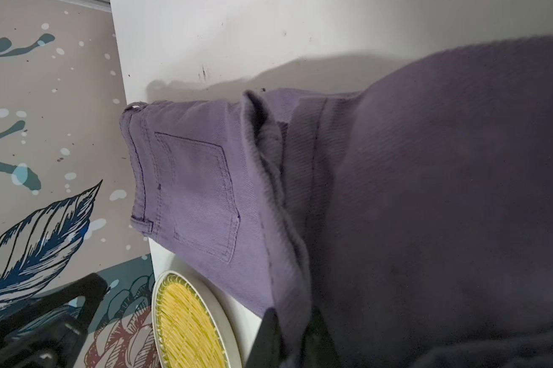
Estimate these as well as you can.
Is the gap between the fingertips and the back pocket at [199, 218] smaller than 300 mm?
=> Yes.
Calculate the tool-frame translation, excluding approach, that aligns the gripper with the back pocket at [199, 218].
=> Left 100 mm; down 99 mm.
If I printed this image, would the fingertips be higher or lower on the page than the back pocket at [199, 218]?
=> Lower.
